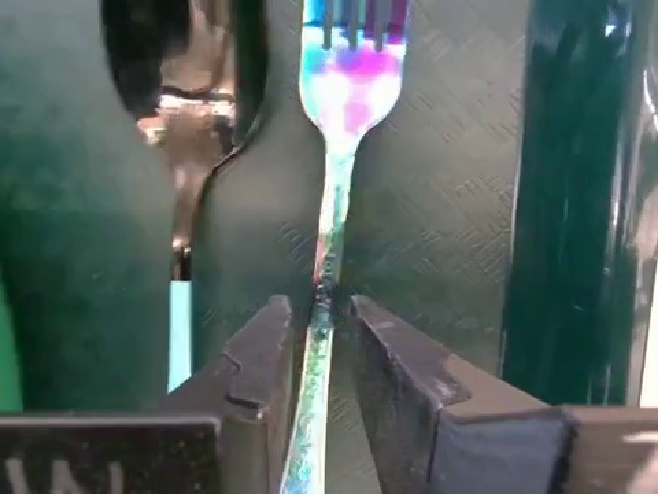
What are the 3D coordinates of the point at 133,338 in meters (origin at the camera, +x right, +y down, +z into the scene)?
(-0.057, 0.027, 0.125)

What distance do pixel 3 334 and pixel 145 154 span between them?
5.9 cm

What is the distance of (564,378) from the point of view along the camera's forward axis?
0.397 feet

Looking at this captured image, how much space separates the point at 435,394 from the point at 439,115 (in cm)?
7.4

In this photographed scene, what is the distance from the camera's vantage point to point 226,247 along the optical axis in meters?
0.121

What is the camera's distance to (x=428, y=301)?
4.74 inches

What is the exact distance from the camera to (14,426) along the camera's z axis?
1.28 inches

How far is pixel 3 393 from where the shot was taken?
0.318 feet

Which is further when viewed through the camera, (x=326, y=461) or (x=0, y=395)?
(x=326, y=461)

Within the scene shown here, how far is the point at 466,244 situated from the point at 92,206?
0.337 feet

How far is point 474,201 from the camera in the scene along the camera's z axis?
0.116 m

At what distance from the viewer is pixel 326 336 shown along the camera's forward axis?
11.7 cm

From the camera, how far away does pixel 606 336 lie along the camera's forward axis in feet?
0.391

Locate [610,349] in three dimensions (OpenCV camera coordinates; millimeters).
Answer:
(71, 26, 119)

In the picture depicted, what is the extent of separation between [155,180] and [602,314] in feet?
0.399

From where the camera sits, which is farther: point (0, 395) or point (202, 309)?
point (202, 309)
